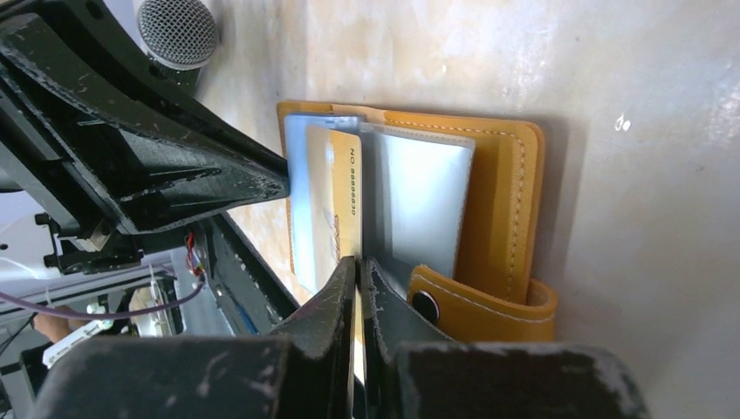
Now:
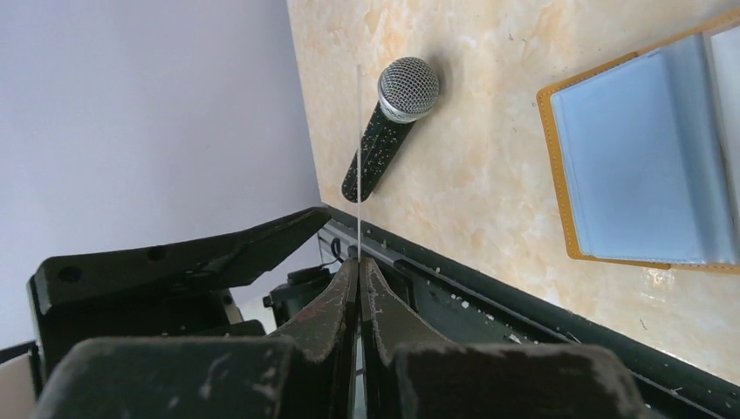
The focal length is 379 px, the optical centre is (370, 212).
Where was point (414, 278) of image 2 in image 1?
[214, 228]
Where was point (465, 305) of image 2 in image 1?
[243, 267]
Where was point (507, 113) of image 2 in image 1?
[262, 93]
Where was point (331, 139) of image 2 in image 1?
hidden
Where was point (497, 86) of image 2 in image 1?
[256, 60]
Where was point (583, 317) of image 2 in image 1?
hidden
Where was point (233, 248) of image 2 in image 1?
moved
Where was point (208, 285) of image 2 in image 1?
moved
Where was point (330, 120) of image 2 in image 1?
hidden
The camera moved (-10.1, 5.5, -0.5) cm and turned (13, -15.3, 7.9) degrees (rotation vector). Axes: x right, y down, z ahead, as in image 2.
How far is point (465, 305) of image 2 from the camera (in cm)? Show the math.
In image 1: (243, 267)
Lens distortion: small
Corrected for the turn = (243, 267) rotated by (-13, 15.3, -7.9) degrees = (359, 365)
Parallax in x = 359 − 465 = -106 px
Pixels from centre = 359 − 370 = -11 px
Depth = (focal length × move right − pixels from centre × move ahead) ÷ parallax = (379 × (-10.1) − (-11) × (-0.5)) ÷ (-106) = (-3827.9 − 5.5) ÷ (-106) = -3833.4 ÷ (-106) = 36.2 cm
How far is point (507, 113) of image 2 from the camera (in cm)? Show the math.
In image 1: (262, 93)
Lens distortion: small
Corrected for the turn = (262, 93) rotated by (-13, 15.3, -7.9) degrees = (360, 194)
Parallax in x = 360 − 507 = -147 px
Pixels from centre = 360 − 370 = -10 px
Depth = (focal length × move right − pixels from centre × move ahead) ÷ parallax = (379 × (-10.1) − (-10) × (-0.5)) ÷ (-147) = (-3827.9 − 5) ÷ (-147) = -3832.9 ÷ (-147) = 26.1 cm
